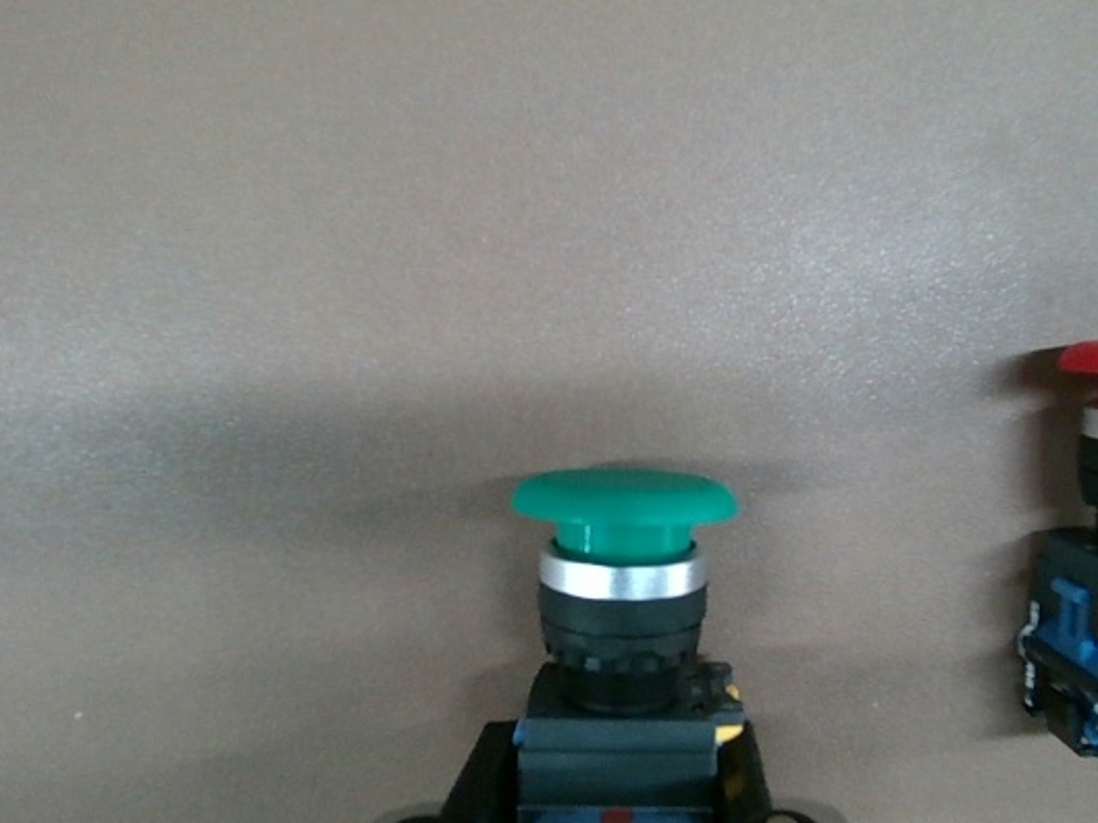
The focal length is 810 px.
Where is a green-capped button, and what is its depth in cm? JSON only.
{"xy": [612, 514], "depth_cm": 12.9}
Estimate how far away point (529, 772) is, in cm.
13.3
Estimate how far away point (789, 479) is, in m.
0.160
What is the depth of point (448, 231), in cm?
15.1
